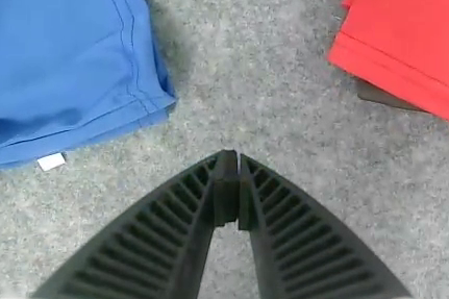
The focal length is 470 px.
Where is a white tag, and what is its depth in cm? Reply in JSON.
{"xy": [51, 163], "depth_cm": 28.2}
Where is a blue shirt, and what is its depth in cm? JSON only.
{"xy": [20, 26], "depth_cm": 27.4}
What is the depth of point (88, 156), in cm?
28.3
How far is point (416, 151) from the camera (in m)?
0.292
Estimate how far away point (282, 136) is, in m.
0.288
